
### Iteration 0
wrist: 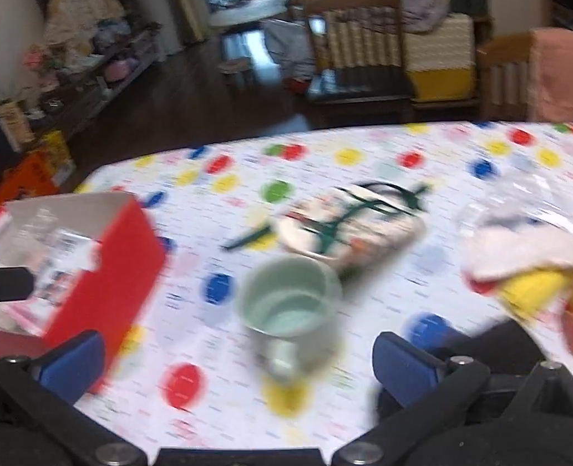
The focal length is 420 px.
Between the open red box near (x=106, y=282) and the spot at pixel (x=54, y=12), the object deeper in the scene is the spot at pixel (x=54, y=12).
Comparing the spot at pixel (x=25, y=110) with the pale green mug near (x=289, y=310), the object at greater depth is the spot at pixel (x=25, y=110).
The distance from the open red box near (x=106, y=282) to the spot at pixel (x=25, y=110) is 2.92 metres.
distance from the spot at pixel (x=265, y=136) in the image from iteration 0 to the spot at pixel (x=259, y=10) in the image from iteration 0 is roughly 1.58 metres

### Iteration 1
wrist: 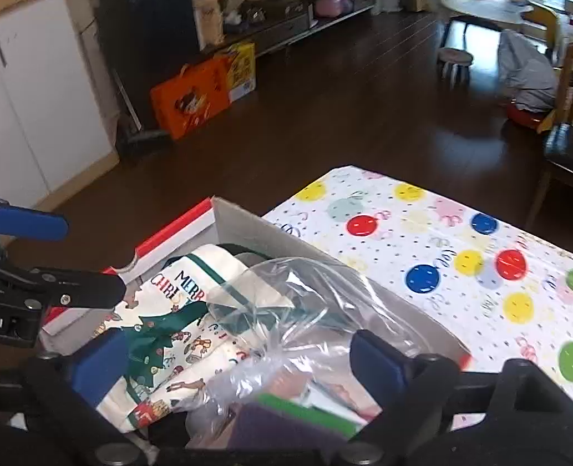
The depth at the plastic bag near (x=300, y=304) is 0.32 metres.

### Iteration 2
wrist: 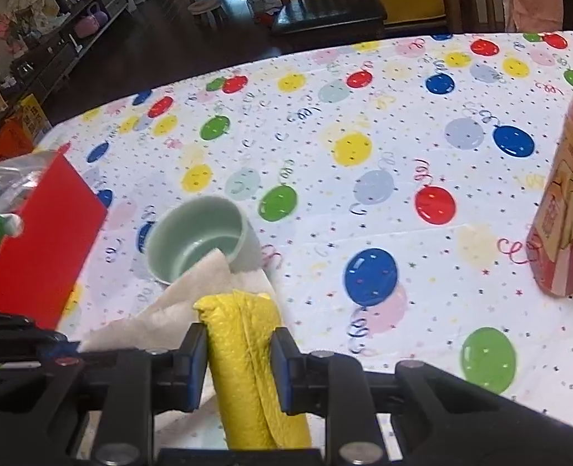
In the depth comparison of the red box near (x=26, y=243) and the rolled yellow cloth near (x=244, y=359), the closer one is the rolled yellow cloth.
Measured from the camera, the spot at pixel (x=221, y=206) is 0.33 metres away.
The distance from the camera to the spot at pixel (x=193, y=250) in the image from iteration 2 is 0.35 metres.
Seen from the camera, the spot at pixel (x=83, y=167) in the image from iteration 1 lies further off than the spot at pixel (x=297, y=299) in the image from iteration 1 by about 1.52 metres.
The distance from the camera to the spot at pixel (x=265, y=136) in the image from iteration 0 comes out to 2.30 metres.
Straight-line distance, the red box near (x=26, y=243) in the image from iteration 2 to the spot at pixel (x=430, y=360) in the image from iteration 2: 0.38 metres.
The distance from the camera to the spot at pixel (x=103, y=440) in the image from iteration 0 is 0.06 metres.
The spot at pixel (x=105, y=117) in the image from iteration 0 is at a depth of 3.22 metres.
